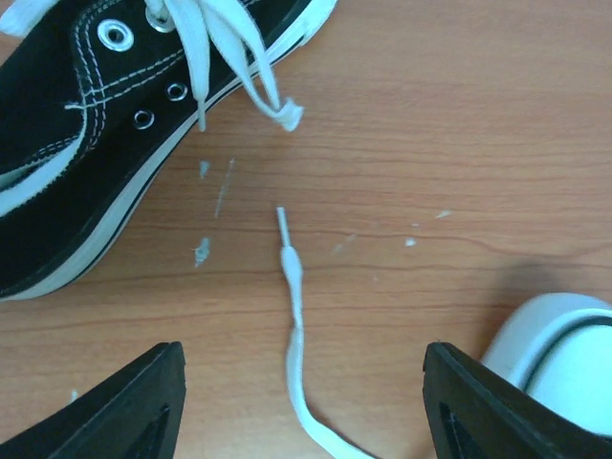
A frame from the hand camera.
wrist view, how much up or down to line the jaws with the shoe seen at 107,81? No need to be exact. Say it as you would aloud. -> Up: seven centimetres
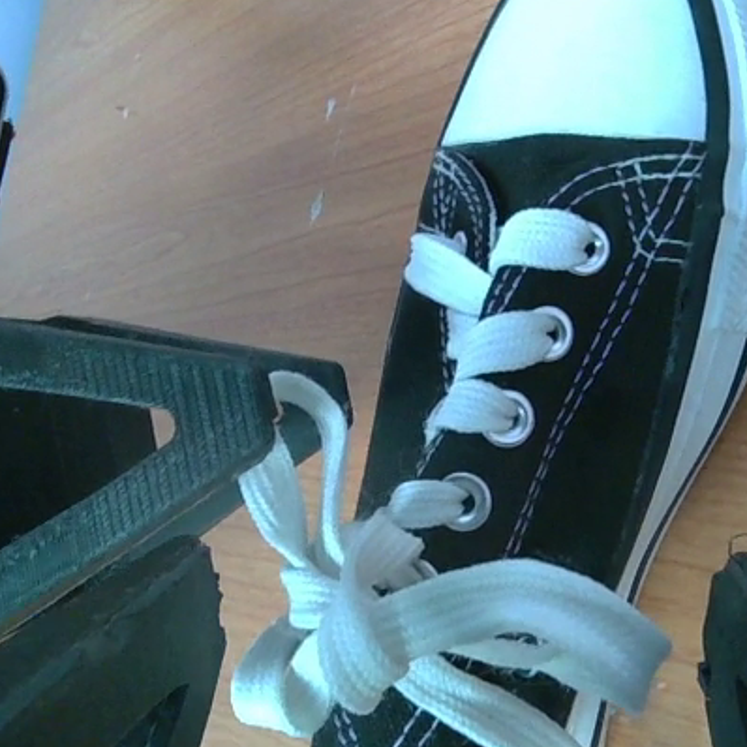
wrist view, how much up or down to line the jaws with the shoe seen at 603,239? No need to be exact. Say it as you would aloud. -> Up: three centimetres
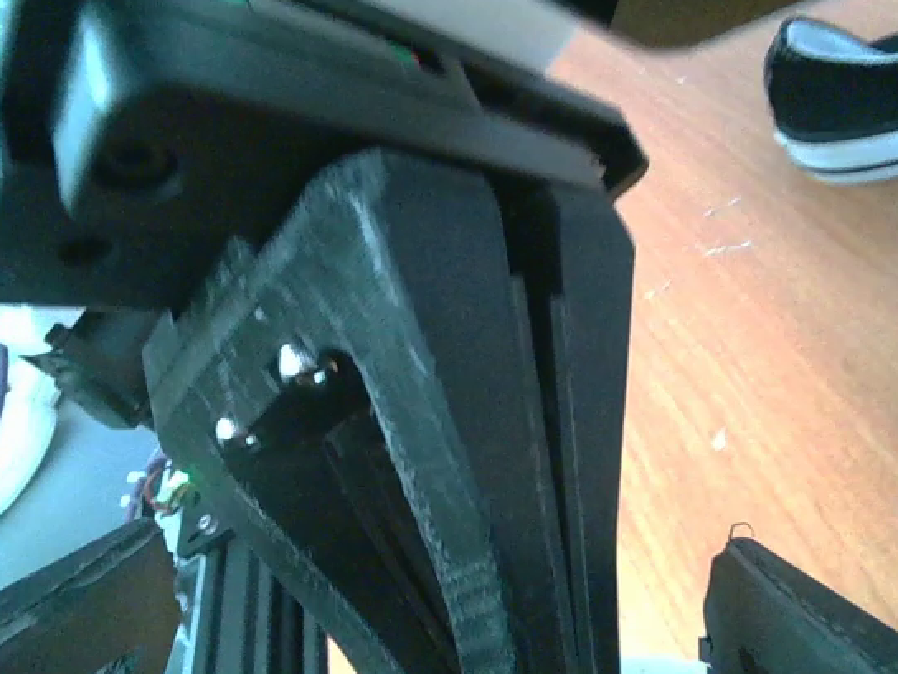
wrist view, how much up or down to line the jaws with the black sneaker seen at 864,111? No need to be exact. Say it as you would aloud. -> Up: four centimetres
